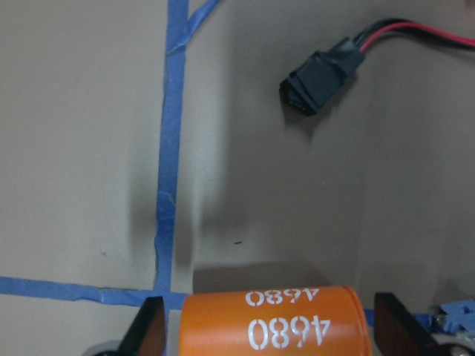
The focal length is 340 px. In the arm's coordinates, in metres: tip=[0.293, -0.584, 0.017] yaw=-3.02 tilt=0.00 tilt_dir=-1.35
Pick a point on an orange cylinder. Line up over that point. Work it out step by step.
Orange cylinder: at (271, 311)
Spot straight below the gripper: (266, 302)
Error right in the image ~ 0.002 m
Error up in the image ~ 0.001 m
Image right, in the arm's axes = (cos(yaw), sin(yaw)) = (cos(-3.02), sin(-3.02)) = (-0.993, -0.121)
Image up, in the arm's axes = (-sin(yaw), cos(yaw)) = (0.121, -0.993)
Move = error right * image right + error up * image up = 0.002 * (-0.993, -0.121) + 0.001 * (0.121, -0.993) = (-0.002, -0.001) m
Target = tip + move = (0.293, -0.584) + (-0.002, -0.001) = (0.291, -0.585) m
Distance to move = sqrt((-0.002)**2 + (-0.001)**2) = 0.002 m
Lined up already (within 0.02 m)? 0.002 < 0.02, so yes
